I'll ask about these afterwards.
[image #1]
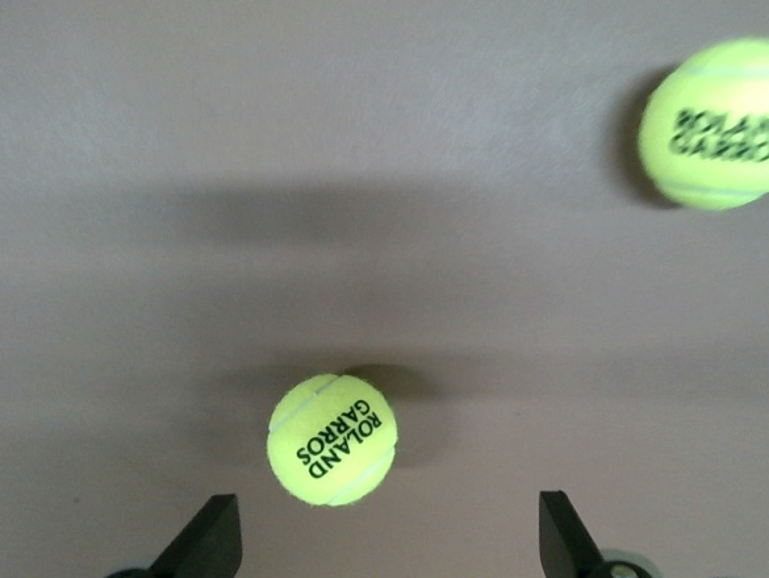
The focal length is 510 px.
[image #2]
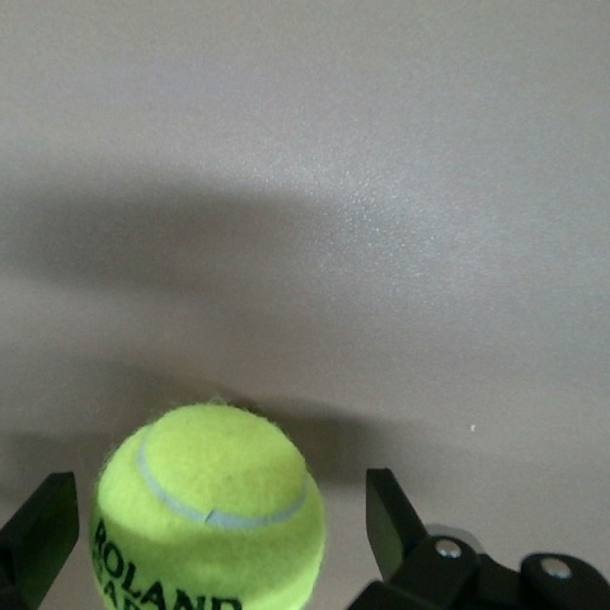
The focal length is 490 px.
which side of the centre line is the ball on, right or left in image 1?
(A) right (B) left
(A) right
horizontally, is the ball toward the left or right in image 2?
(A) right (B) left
(B) left
